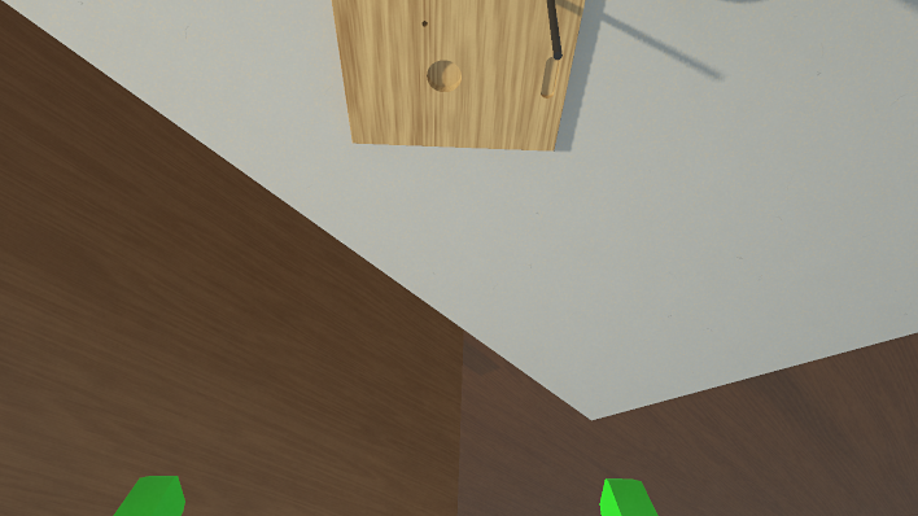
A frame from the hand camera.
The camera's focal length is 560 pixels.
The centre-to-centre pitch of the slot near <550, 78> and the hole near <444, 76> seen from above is 3.0 inches.
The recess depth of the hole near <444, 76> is 0.3 inches.
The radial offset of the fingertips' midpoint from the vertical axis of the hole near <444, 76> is 4.5 inches.
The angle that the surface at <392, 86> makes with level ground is 0 degrees.
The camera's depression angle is 41 degrees.
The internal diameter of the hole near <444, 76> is 1.0 inches.
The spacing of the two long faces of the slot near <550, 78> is 0.4 inches.
